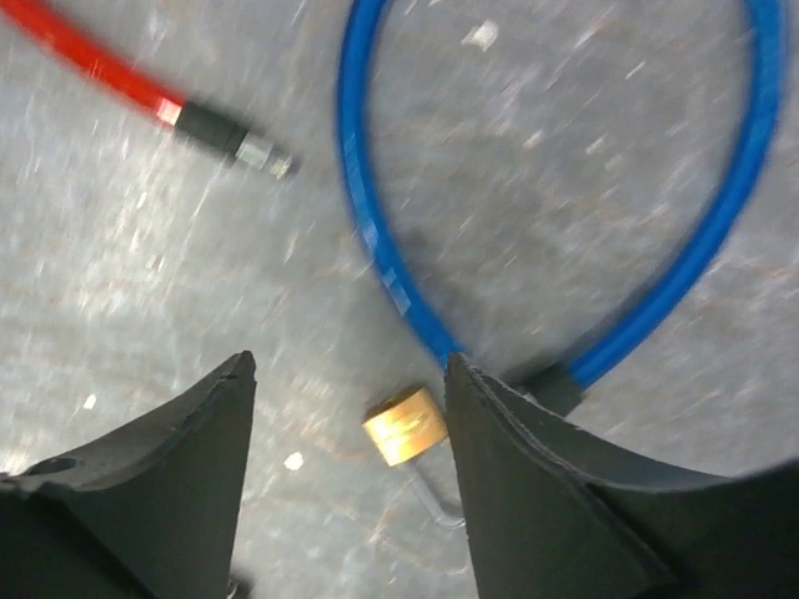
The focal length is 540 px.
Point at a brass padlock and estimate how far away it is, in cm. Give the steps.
Pixel: (406, 431)
Endpoints: (376, 444), (437, 407)
Apparent size = sqrt((437 - 376)**2 + (444 - 407)**2) = 71 px
Actual size ~ 3.2 cm
Depth = focal length * actual size / apparent size = 540 * 3.2 / 71 = 24.3 cm
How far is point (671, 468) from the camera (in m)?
0.074
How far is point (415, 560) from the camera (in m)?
0.269
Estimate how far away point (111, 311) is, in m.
0.237
